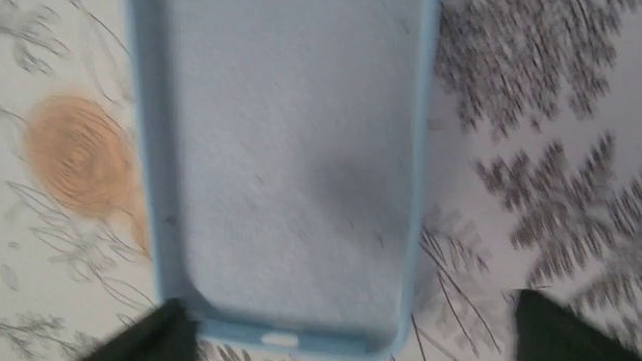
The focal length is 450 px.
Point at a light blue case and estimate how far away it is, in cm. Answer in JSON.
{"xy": [282, 15], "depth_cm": 11.5}
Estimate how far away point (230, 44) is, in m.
0.119
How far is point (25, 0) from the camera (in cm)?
12.7
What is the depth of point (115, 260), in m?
0.149
